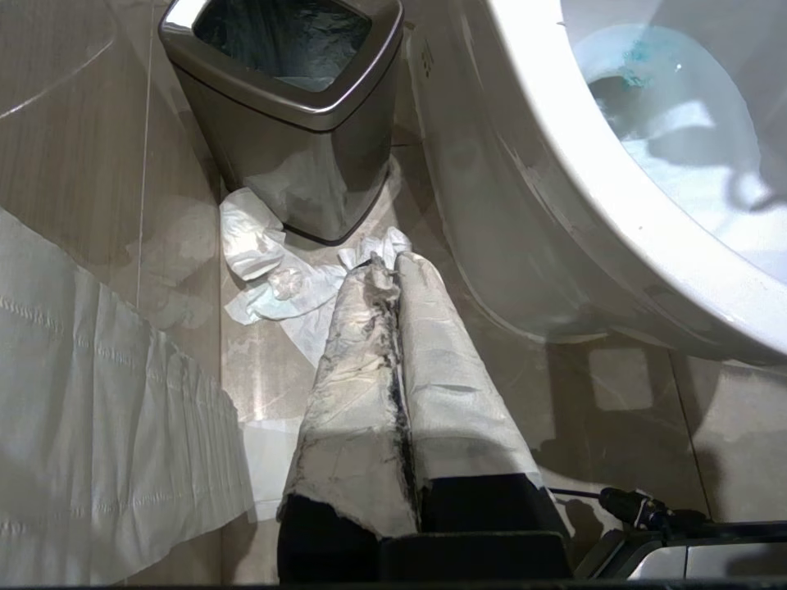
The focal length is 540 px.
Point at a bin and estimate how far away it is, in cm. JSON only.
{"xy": [304, 129], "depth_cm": 50.6}
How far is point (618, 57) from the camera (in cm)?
51.7
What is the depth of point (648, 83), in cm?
52.3
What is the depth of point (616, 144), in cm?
33.5
